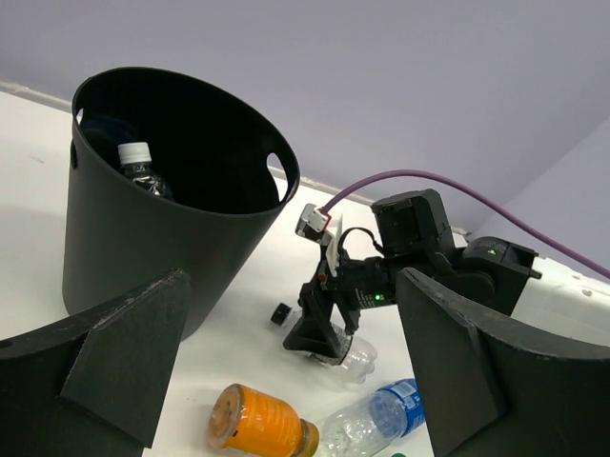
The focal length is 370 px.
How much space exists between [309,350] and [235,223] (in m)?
0.243

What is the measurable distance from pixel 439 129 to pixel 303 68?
0.331m

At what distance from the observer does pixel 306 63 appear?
65.7cm

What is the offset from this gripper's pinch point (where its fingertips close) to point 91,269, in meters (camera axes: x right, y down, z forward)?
(-0.182, 0.015, 0.172)

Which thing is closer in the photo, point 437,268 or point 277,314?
point 437,268

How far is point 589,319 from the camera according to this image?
319 mm

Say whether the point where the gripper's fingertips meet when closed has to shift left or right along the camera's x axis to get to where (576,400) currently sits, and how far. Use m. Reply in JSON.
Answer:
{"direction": "right", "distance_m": 0.044}

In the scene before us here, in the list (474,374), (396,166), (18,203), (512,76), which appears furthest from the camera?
(396,166)

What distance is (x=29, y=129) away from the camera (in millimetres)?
548

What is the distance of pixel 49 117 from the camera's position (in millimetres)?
585

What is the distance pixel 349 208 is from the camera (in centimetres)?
84.3

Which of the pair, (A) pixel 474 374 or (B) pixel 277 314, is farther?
(B) pixel 277 314

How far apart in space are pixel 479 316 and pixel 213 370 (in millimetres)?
416

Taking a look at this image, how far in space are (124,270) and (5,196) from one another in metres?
0.288

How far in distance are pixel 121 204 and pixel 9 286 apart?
0.253m

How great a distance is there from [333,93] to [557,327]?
544mm

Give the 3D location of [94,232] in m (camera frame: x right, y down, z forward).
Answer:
(-0.166, -0.001, 0.289)

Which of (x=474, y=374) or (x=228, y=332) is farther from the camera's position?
(x=228, y=332)

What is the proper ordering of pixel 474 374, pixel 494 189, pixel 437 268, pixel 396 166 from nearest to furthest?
pixel 474 374
pixel 437 268
pixel 396 166
pixel 494 189

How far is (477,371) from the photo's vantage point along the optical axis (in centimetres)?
8.0

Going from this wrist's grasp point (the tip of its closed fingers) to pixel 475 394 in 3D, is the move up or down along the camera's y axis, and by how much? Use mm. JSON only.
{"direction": "down", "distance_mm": 19}

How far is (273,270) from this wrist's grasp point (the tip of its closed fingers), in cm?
45.7

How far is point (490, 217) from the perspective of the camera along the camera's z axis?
41.32 inches

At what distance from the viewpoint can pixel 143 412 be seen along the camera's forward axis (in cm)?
10.9

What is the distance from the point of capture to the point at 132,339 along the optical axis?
0.102 meters

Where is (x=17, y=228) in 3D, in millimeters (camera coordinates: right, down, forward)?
(-350, -7, 445)

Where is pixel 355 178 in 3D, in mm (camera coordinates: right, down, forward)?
(111, -130, 876)
